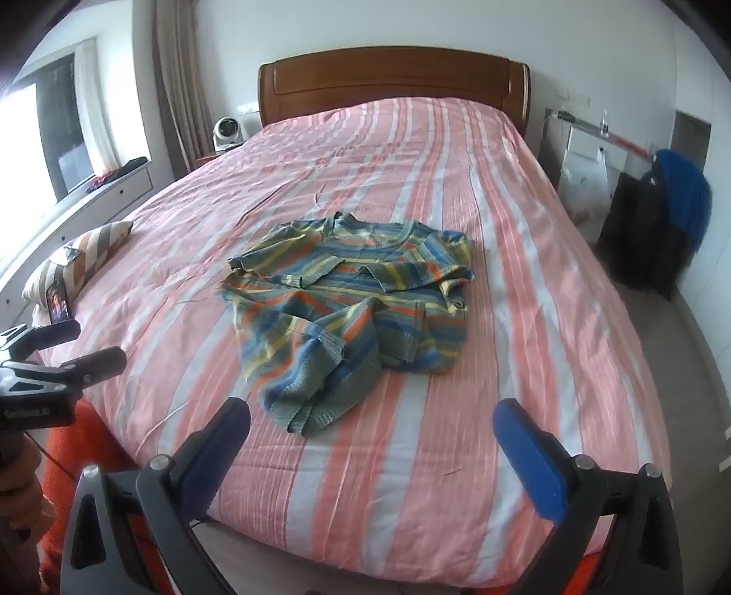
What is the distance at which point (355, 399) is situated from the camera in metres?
0.276

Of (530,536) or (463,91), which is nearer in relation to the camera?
(530,536)

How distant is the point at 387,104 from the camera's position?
136.2 centimetres

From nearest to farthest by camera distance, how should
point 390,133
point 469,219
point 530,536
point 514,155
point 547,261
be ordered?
point 530,536 < point 547,261 < point 469,219 < point 514,155 < point 390,133

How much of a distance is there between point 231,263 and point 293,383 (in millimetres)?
274

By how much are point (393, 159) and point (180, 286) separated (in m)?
0.806

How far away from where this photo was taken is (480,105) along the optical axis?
4.194ft

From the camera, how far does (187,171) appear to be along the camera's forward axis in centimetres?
197.2

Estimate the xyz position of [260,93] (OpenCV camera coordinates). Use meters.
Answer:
(-0.773, -1.518, 1.616)

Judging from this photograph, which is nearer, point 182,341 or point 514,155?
point 182,341

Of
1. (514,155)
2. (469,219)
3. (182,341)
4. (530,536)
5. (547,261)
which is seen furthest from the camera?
(514,155)

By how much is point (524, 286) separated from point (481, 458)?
28.5cm

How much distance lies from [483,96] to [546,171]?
2.035ft

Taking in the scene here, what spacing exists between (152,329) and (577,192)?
73.79 inches

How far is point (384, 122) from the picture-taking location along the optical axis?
132.4 cm

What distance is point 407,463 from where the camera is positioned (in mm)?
233

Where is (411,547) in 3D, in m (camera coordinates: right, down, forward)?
(0.041, 0.223, 0.183)

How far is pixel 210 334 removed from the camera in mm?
356

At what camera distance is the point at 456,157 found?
99.8 centimetres

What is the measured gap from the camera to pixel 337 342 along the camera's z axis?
28.2 cm

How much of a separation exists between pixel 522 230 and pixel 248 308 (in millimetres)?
520

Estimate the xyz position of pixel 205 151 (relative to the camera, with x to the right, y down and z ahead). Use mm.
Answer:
(-1404, -1317, 2015)

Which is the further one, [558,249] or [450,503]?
[558,249]
